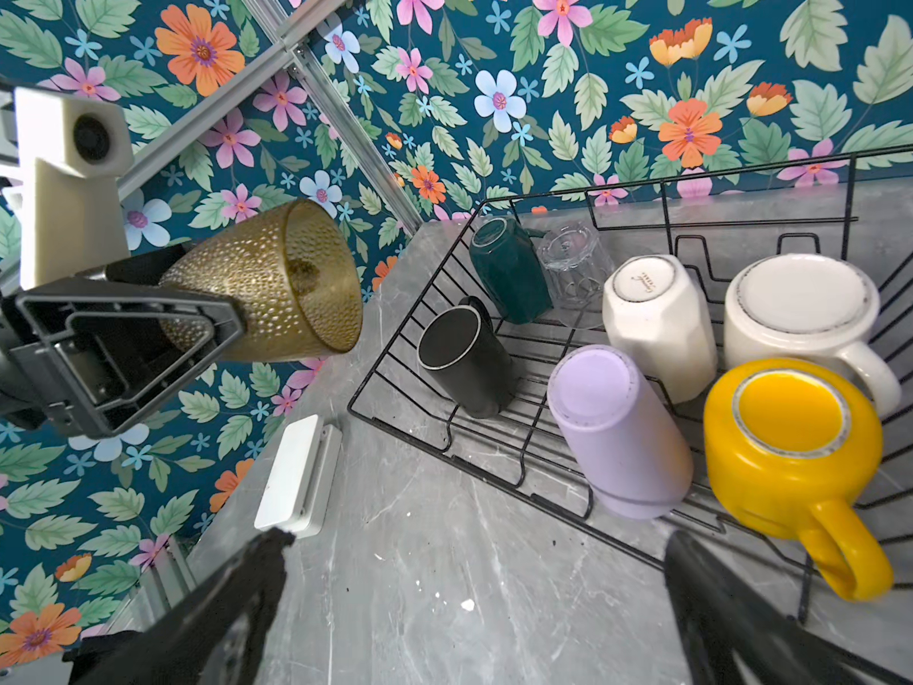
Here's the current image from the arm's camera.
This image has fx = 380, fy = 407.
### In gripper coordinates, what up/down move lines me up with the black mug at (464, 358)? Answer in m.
0.105 m down

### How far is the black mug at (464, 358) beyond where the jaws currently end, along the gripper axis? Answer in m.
0.263 m

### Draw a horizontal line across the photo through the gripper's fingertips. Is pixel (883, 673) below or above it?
below

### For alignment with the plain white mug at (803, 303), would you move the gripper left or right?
right

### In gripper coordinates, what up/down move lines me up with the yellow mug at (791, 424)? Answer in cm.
5.0 cm down

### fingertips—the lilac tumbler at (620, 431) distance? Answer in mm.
167 mm

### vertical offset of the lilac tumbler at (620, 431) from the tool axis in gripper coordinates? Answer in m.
0.069 m down

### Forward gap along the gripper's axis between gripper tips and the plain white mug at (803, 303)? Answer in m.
0.177 m

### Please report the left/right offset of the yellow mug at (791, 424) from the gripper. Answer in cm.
17.7 cm right

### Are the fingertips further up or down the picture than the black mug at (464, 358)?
down

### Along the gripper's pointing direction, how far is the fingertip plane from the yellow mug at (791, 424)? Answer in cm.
10.2 cm

